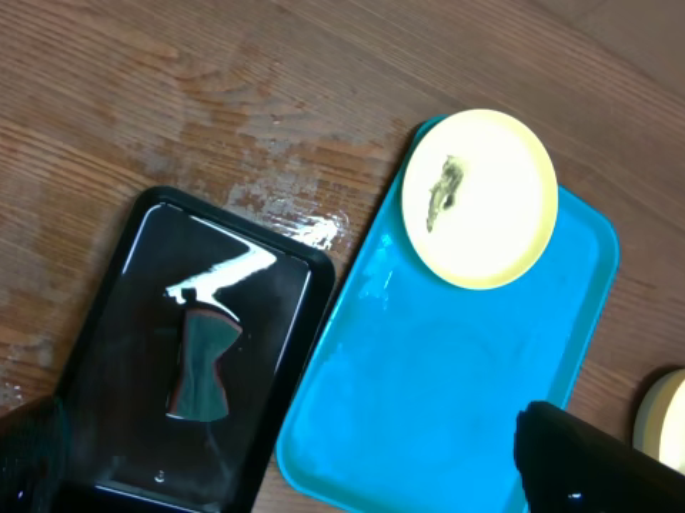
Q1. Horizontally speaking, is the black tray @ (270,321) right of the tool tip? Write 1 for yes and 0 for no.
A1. 0

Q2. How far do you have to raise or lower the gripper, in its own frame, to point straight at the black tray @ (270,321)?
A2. 17.5 centimetres down

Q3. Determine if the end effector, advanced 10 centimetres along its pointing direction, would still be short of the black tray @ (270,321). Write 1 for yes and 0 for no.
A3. 1

